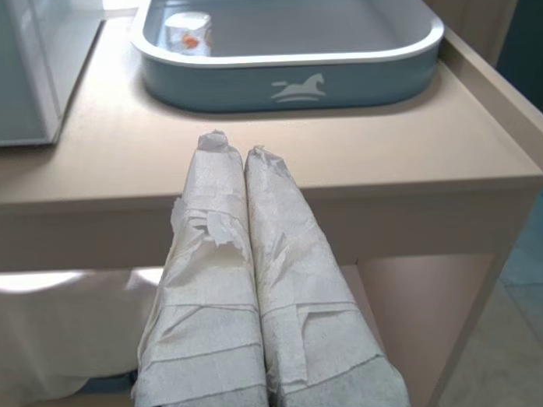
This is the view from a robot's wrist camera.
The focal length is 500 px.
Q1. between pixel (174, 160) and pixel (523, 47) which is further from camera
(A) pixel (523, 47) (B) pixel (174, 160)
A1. A

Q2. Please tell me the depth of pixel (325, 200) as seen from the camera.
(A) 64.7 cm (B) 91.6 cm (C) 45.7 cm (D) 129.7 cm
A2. C

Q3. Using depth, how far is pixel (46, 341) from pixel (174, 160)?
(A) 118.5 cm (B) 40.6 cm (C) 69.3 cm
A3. B

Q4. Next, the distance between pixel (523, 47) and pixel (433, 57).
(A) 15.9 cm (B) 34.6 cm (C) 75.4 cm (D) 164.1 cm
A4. D

